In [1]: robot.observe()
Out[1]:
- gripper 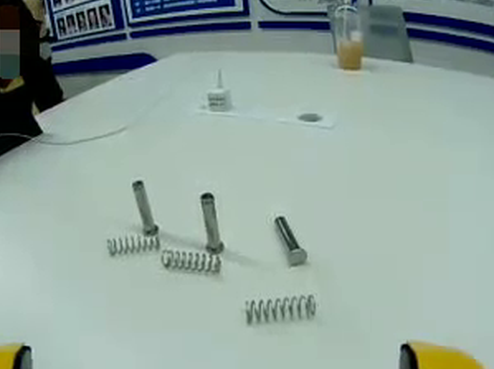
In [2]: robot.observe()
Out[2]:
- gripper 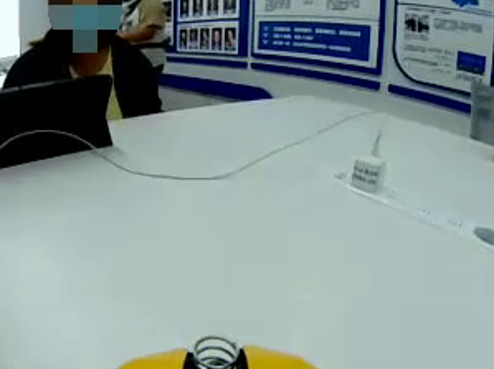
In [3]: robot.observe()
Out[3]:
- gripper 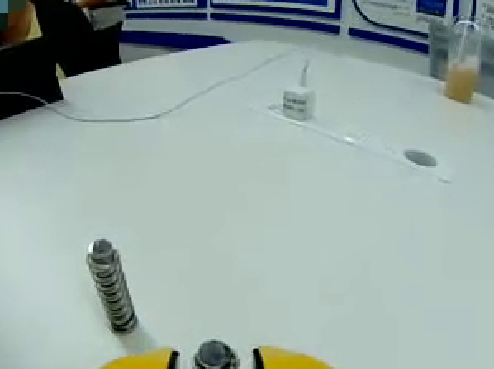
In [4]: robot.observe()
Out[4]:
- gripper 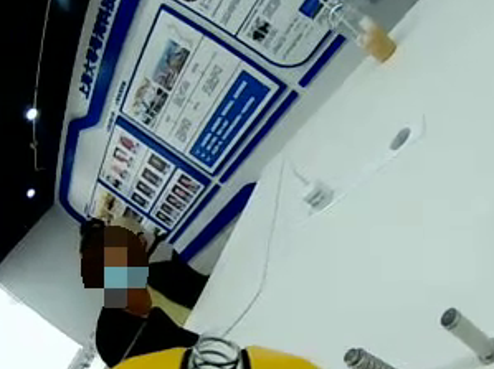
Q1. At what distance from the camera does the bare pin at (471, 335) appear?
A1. 148 millimetres.

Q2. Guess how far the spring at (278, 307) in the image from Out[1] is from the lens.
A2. 246 millimetres.

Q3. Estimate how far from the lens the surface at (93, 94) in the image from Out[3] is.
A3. 549 millimetres.

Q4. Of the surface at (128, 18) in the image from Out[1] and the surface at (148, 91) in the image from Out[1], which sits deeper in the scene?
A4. The surface at (128, 18) in the image from Out[1].

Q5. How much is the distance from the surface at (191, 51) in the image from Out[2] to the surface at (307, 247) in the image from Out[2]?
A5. 3470 millimetres.

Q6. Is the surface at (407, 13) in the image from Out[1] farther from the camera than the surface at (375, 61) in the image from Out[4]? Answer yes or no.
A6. Yes.

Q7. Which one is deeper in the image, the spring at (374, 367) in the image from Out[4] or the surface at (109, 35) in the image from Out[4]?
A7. The surface at (109, 35) in the image from Out[4].

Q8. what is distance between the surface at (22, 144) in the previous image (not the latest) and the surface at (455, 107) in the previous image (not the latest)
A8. 729 millimetres.

